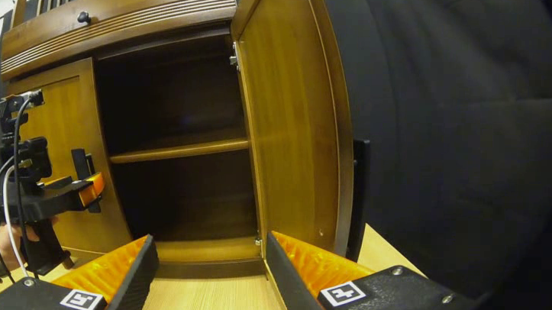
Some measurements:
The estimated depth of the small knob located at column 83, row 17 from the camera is 28.4 cm.
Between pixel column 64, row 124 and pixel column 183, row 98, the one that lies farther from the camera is pixel column 183, row 98.
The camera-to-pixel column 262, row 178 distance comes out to 39.6 cm.
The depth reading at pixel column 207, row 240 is 60.8 cm.
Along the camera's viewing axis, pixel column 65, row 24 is 29.1 cm out.
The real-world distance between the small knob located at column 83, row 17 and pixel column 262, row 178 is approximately 48.3 cm.
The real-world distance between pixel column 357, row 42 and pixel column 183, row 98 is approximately 78.4 cm.
